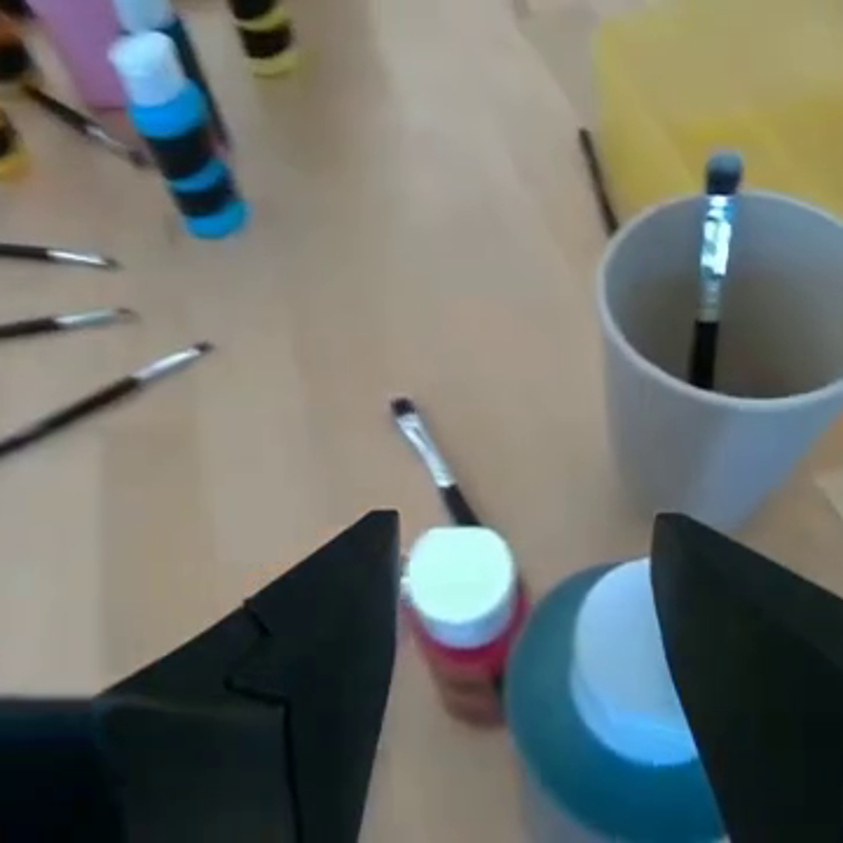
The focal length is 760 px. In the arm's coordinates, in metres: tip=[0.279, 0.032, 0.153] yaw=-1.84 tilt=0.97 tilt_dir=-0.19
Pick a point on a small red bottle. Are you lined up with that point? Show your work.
Small red bottle: at (464, 614)
Where the gripper would land if it went straight down: (550, 767)
Gap right in the picture ≈ -0.018 m
Gap up in the picture ≈ 0.017 m
Picture right, in the arm's axes = (cos(yaw), sin(yaw)) = (cos(-1.84), sin(-1.84)) = (-0.266, -0.964)
Picture up, in the arm's axes = (-sin(yaw), cos(yaw)) = (0.964, -0.266)
Move = gap right × picture right + gap up × picture up = -0.018 × (-0.266, -0.964) + 0.017 × (0.964, -0.266) = (0.021, 0.013) m
New position = tip + move = (0.279, 0.032) + (0.021, 0.013) = (0.300, 0.045) m
Distance to move = √(0.021² + 0.013²) = 0.025 m
Lined up (within 0.02 m)? 0.025 ≥ 0.02, so no
